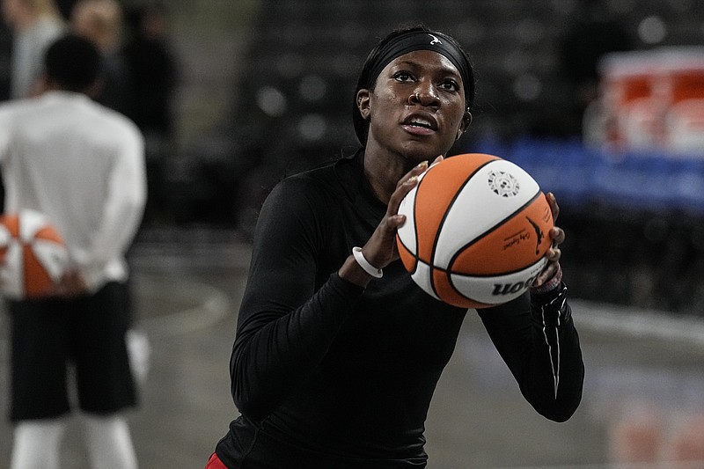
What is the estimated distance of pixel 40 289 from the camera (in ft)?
29.2

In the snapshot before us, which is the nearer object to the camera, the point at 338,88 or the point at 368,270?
the point at 368,270

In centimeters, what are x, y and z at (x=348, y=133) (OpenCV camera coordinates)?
(-4, -112, 2936)

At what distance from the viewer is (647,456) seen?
12.2m

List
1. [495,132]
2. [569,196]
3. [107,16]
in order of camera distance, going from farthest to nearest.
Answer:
1. [495,132]
2. [569,196]
3. [107,16]

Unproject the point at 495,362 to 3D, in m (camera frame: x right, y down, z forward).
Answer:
(0.91, 0.81, 16.86)

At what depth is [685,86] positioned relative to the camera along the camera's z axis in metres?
20.7

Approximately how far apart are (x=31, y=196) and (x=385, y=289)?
4.45 meters

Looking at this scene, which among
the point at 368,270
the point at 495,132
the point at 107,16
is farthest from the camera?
the point at 495,132

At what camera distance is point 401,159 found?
17.0ft

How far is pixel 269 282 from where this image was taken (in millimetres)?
4922

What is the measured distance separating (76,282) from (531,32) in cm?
2243

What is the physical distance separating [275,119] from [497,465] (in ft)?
63.2

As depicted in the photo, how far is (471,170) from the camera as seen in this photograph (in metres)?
4.75

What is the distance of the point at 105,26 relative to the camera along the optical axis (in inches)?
550

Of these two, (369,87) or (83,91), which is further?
(83,91)

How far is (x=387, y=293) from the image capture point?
5.12m

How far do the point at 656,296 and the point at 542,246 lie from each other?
15.5 meters

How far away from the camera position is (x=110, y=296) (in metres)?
9.40

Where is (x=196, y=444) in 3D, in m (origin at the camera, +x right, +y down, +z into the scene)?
(-0.73, 0.98, 12.40)

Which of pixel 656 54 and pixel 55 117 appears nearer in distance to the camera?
pixel 55 117

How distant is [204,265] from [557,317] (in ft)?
70.4

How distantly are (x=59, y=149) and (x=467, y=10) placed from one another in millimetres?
23460
